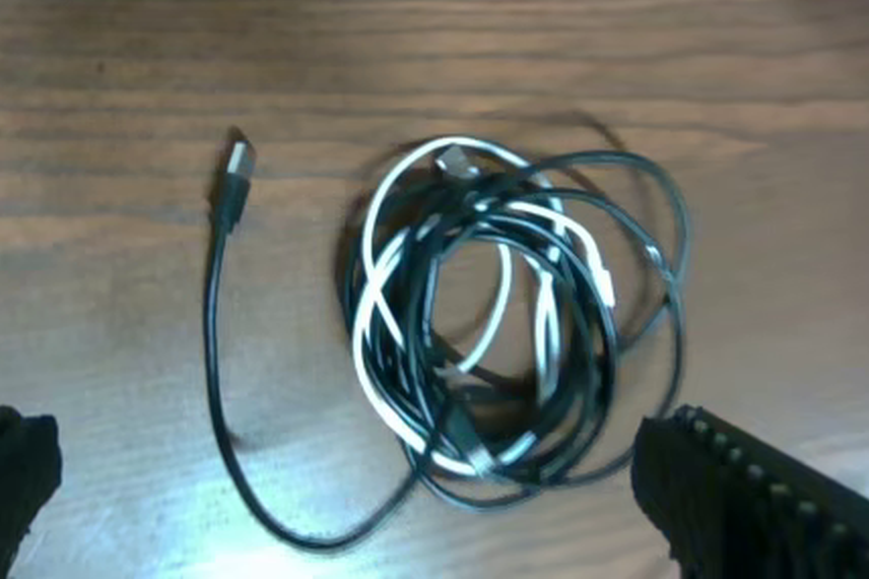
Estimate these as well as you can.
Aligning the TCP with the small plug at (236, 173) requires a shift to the left.
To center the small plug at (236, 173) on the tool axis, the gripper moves 4.3 centimeters left and 2.6 centimeters down.
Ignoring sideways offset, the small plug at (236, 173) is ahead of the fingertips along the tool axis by 16.6 centimeters.
